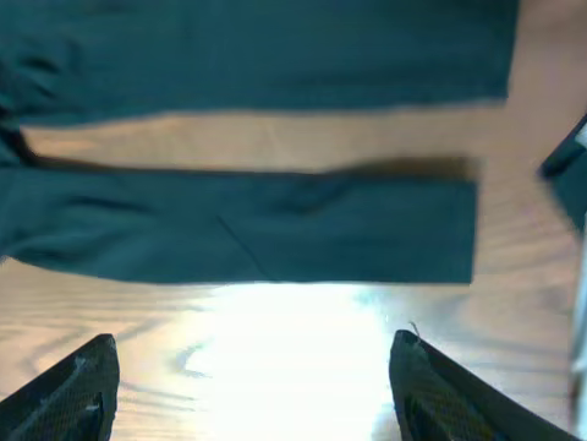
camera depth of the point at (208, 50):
12.8 in.
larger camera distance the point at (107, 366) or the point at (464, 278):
The point at (464, 278).
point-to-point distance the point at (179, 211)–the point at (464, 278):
9.2 in.
